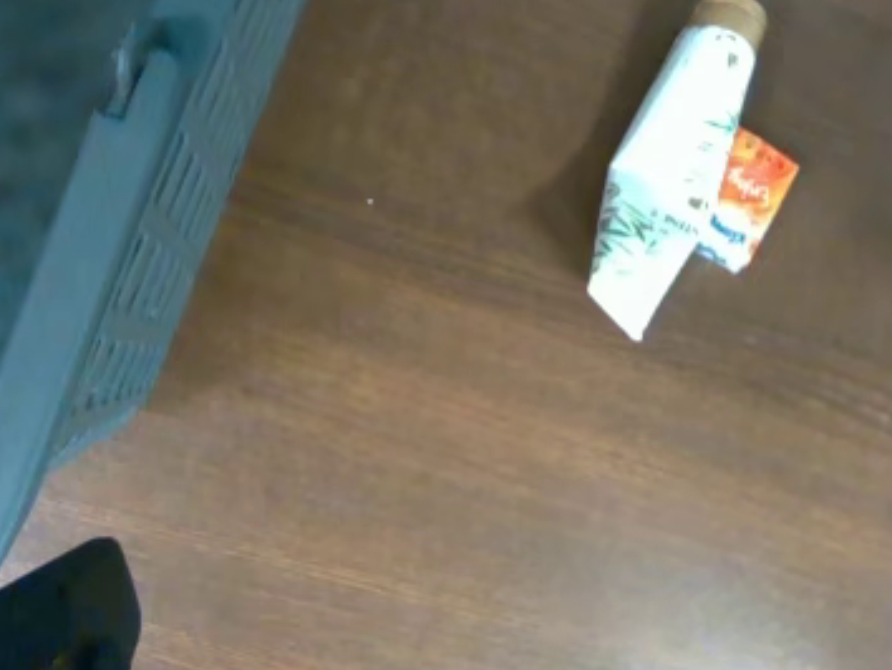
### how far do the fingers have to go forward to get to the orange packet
about 409 mm

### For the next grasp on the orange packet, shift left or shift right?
right

